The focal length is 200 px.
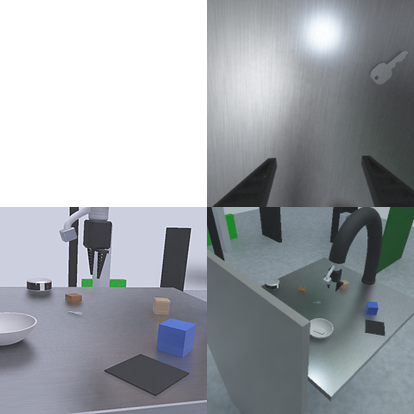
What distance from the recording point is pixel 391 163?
22.9 centimetres

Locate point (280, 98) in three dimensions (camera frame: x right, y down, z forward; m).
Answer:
(-0.030, -0.005, 0.197)

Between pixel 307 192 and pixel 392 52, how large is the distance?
18.7cm

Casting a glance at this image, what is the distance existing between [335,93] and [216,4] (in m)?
0.129

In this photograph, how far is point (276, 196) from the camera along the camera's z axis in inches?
9.60

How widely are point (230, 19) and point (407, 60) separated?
0.536ft

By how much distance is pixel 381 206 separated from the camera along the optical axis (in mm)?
65

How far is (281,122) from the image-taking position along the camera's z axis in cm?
20.7

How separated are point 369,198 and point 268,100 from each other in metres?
0.177

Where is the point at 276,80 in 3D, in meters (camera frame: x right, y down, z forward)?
(-0.033, -0.022, 0.191)

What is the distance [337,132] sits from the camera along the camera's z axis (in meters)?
0.212

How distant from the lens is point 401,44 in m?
0.179

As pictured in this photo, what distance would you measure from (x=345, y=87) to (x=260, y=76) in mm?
83

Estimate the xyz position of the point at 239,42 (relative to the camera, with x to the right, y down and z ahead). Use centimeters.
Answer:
(-6.3, -5.4, 17.8)

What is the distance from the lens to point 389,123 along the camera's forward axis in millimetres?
209

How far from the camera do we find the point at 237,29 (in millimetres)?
174

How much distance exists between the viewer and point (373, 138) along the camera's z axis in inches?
8.50
